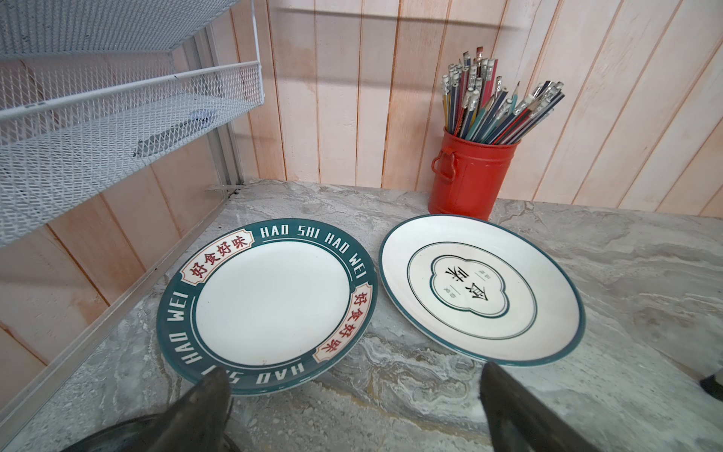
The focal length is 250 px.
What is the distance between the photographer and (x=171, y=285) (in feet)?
0.797

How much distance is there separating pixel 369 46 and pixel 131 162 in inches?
13.37

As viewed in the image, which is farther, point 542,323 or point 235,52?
point 235,52

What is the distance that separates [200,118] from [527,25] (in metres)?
0.434

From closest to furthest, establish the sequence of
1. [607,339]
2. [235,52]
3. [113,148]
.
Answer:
[113,148] < [607,339] < [235,52]

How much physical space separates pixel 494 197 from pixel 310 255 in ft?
0.883

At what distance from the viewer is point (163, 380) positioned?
20.0cm

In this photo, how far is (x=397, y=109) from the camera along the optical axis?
1.357 feet

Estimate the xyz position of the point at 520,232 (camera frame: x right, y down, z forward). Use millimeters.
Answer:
(244, 0, 371)

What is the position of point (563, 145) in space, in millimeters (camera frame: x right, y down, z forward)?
(345, -135, 417)

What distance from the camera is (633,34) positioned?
0.340 meters

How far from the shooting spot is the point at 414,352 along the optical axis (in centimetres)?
22.4

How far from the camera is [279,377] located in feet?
0.610

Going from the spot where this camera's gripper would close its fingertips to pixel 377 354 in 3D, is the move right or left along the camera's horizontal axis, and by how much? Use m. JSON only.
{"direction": "right", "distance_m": 0.021}

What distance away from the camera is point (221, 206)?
397 millimetres

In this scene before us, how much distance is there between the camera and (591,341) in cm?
24.0

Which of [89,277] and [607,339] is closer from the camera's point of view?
[607,339]

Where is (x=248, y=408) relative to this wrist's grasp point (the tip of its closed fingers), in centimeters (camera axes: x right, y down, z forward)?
(-7.7, 7.0, 9.4)

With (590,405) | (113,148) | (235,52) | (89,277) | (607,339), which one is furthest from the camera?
(235,52)

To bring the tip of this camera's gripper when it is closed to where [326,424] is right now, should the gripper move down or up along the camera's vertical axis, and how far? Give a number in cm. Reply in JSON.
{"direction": "down", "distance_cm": 7.7}

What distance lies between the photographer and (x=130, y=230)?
0.318m

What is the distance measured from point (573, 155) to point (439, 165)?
0.255 meters

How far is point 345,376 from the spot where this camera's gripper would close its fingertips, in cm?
12.8

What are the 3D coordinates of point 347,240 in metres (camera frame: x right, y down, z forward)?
(-0.008, 0.008, 0.307)

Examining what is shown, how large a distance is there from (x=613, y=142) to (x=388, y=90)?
0.370 metres

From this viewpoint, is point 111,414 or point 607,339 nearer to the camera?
point 111,414
